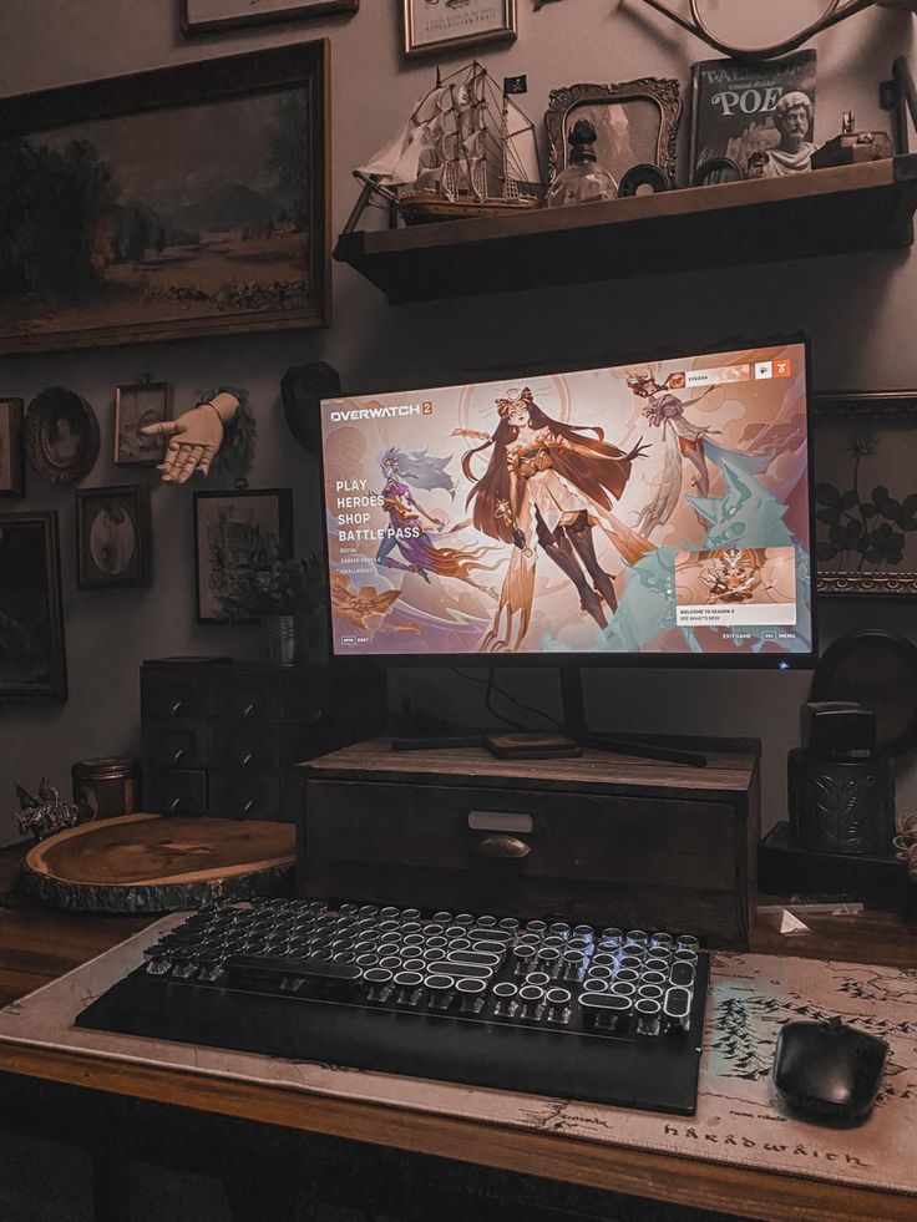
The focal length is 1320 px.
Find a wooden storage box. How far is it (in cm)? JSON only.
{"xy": [537, 836], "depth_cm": 122.3}
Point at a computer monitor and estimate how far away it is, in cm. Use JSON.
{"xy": [578, 517], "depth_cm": 135.7}
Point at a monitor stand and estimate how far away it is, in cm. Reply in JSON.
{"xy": [563, 736], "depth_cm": 138.6}
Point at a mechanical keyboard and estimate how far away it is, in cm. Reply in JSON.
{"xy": [430, 999], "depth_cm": 102.0}
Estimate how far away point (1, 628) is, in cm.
186.1
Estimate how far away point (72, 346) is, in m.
1.807
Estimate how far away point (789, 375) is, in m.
1.278
